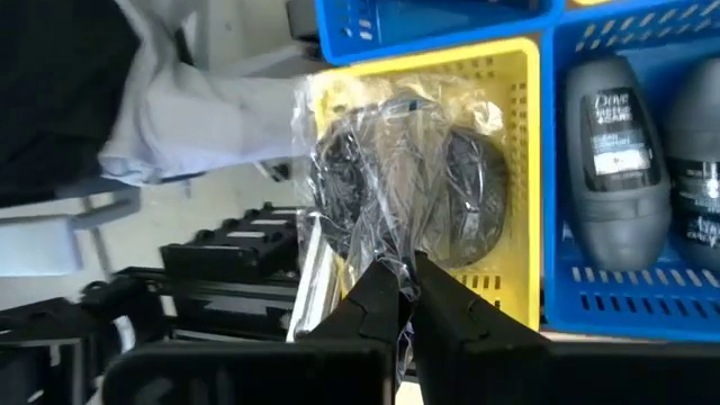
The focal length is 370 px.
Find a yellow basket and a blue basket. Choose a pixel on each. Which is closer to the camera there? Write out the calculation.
Yellow basket: pixel (498, 62), depth ≈ 17.6 cm
Blue basket: pixel (371, 28), depth ≈ 22.5 cm
Compare the depths: 17.6 < 22.5
Answer: yellow basket
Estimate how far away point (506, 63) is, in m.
0.176
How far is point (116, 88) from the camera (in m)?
0.554
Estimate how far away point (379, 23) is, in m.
0.227
